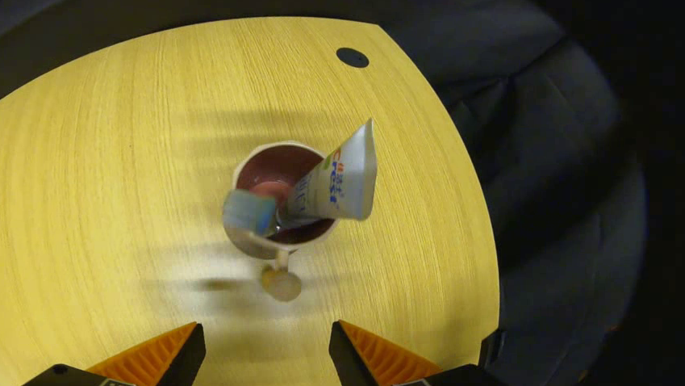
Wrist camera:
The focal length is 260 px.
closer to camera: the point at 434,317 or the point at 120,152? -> That's the point at 120,152.
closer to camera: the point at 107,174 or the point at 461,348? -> That's the point at 107,174.
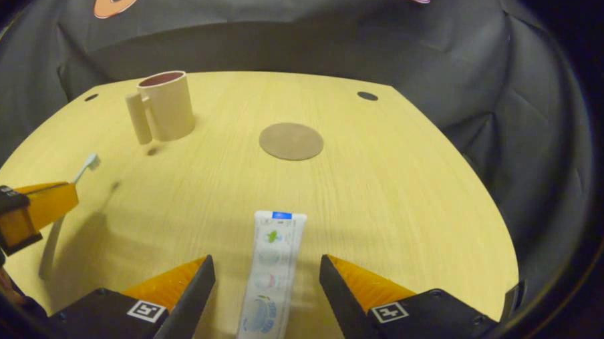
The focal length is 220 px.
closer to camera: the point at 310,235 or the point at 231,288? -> That's the point at 231,288.
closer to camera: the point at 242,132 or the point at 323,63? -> That's the point at 242,132.
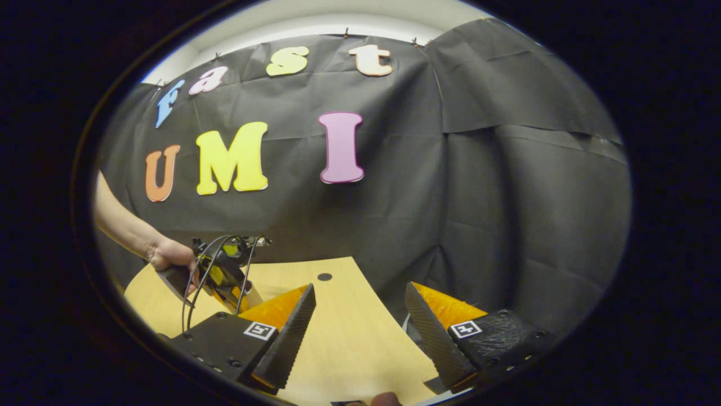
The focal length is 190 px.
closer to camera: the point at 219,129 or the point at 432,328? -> That's the point at 432,328.
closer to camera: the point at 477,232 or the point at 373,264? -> That's the point at 477,232.
